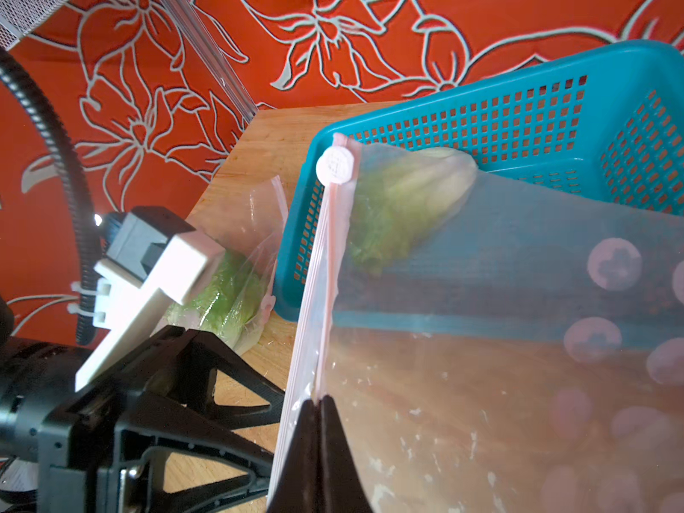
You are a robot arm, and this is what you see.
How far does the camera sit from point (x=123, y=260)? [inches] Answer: 5.3
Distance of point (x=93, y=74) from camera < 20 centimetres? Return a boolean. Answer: false
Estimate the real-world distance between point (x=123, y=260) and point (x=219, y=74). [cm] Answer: 70.5
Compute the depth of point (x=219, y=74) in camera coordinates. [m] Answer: 0.670
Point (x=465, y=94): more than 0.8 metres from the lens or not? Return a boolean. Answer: false
